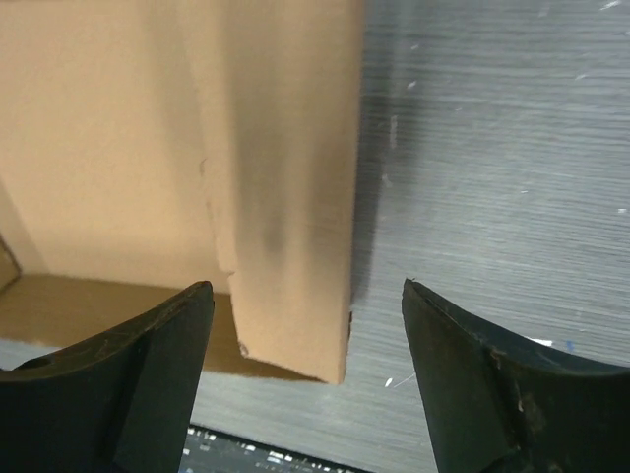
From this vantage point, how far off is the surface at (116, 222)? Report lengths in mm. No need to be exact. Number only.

260

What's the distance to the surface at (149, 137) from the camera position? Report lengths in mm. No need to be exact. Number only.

228

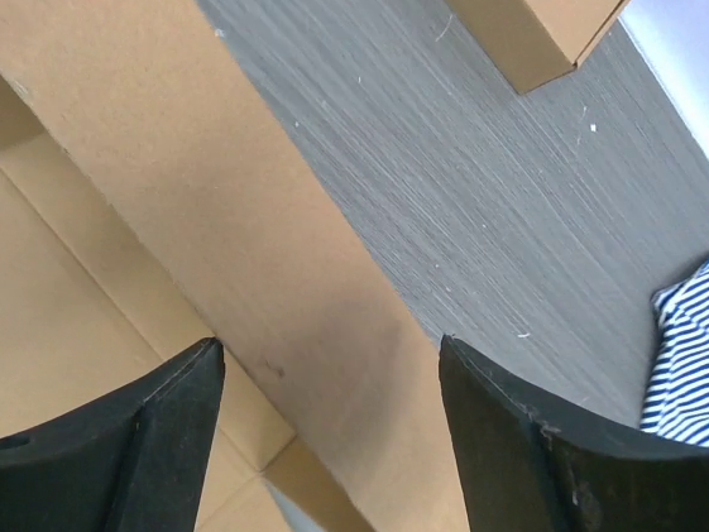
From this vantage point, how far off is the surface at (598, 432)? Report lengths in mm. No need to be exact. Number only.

76

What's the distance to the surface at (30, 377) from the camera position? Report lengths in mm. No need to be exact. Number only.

273

